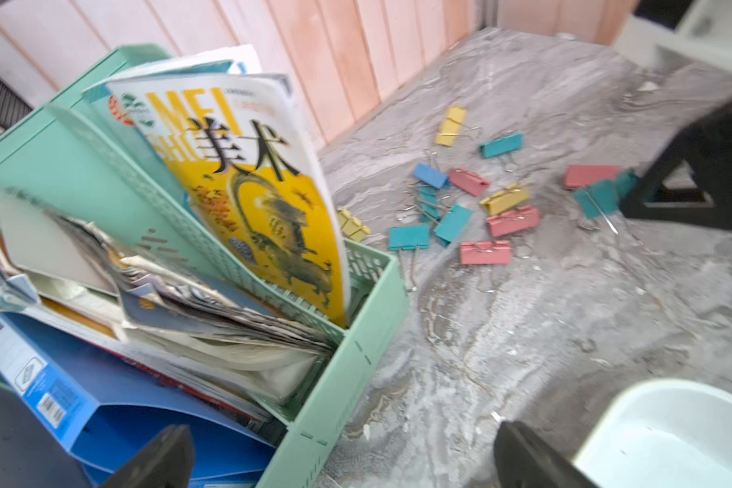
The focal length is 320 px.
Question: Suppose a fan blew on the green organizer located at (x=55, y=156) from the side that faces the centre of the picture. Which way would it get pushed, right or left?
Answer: Left

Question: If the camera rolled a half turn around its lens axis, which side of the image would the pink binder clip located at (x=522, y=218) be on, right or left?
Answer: Left

